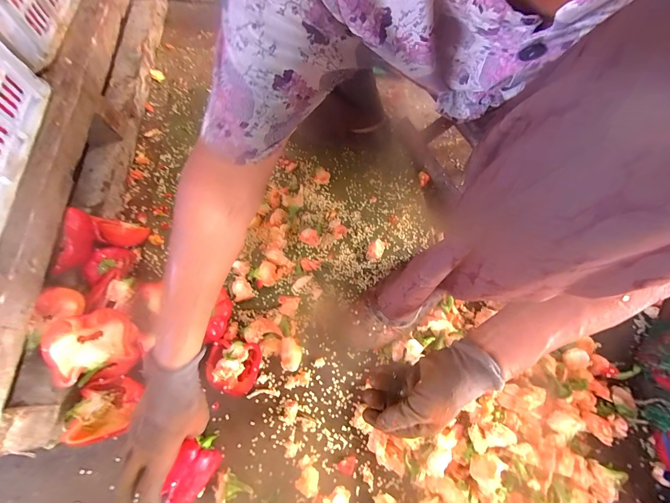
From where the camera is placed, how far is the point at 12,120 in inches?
16.43

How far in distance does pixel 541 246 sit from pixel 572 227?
0.018m

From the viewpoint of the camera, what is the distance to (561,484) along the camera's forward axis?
387mm

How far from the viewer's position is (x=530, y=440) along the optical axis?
39.0 centimetres

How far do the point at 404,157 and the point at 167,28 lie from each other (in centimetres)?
77.1

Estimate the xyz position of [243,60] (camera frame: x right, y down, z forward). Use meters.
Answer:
(-0.066, -0.137, 0.208)

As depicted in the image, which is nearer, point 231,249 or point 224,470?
point 231,249

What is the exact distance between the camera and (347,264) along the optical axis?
1.757 feet

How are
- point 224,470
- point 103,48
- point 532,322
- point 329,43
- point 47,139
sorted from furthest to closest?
point 103,48 → point 47,139 → point 224,470 → point 532,322 → point 329,43

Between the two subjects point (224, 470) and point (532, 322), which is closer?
point (532, 322)

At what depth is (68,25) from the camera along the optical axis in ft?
1.801

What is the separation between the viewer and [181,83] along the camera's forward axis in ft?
2.424

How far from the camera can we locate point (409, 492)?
404mm

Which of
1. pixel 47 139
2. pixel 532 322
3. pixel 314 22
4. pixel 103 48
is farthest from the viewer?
pixel 103 48

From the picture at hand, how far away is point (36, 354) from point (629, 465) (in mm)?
874

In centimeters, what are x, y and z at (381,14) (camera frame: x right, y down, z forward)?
(3.2, -16.1, 19.7)

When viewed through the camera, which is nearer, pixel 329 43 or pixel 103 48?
pixel 329 43

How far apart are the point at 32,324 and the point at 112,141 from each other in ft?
1.198

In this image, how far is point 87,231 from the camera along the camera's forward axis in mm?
462

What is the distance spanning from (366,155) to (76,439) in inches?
26.10

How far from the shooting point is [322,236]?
552mm

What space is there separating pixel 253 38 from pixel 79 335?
1.489 ft

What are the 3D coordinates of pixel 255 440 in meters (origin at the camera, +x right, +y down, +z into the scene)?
(-0.117, 0.281, 0.428)
